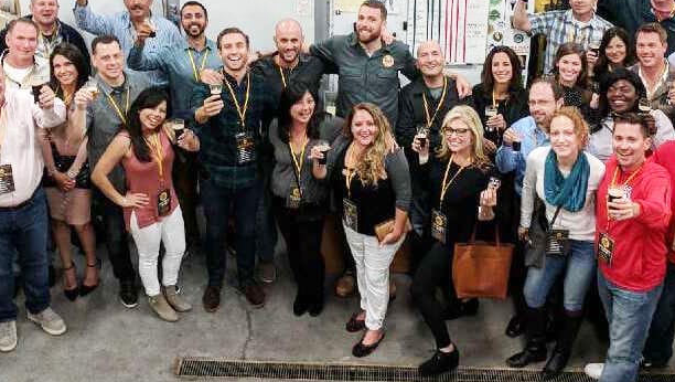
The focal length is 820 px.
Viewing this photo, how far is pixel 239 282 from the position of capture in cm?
505

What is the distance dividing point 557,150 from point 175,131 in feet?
6.60

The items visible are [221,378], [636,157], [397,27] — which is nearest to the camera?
[636,157]

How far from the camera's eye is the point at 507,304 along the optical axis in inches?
196

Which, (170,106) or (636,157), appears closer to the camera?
(636,157)

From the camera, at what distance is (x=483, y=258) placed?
13.9 feet

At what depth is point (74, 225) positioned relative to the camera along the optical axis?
485cm

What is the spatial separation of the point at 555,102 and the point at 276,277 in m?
2.18

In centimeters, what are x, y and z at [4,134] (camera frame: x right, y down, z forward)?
(-164, -28, 404)

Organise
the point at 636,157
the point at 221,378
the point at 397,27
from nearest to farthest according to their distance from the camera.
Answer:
the point at 636,157, the point at 221,378, the point at 397,27

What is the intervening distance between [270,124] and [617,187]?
6.59ft

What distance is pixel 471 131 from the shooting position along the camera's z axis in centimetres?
396

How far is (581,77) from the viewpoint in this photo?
4402 millimetres

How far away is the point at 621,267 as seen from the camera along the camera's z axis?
353 centimetres

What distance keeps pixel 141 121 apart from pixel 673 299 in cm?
279

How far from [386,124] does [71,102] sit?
171 cm

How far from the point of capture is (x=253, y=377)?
14.3 feet

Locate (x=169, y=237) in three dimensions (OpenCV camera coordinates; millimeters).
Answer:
(-960, 266, 4681)

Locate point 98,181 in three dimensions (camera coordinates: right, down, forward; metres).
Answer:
(-1.27, -0.05, 4.34)

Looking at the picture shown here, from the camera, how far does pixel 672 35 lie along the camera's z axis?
5.20m

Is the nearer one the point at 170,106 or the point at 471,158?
the point at 471,158

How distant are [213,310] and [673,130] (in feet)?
9.11
